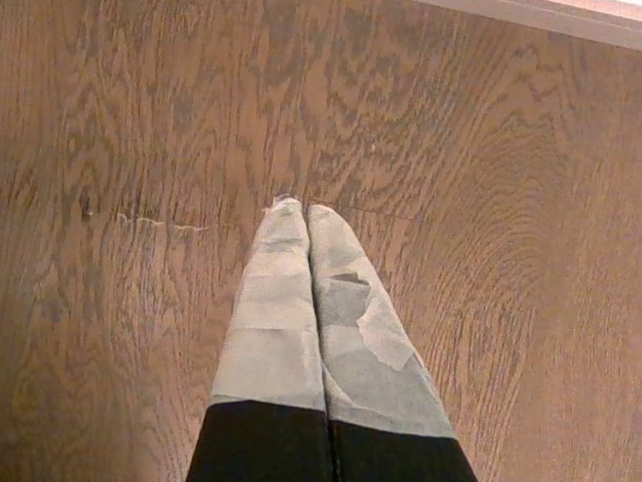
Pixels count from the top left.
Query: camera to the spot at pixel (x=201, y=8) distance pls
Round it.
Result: Approx. 22 inches.
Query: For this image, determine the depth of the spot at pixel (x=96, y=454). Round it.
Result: Approx. 22 inches.
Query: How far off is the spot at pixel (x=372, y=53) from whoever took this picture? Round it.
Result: Approx. 23 inches.
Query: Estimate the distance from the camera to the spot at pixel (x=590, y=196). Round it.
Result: Approx. 25 inches.
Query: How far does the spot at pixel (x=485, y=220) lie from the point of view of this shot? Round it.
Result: Approx. 24 inches.
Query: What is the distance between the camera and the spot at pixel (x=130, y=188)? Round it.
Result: Approx. 22 inches.
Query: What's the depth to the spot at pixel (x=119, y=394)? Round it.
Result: Approx. 22 inches.
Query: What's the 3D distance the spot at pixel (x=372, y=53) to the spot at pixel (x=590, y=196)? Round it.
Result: Approx. 11 inches.
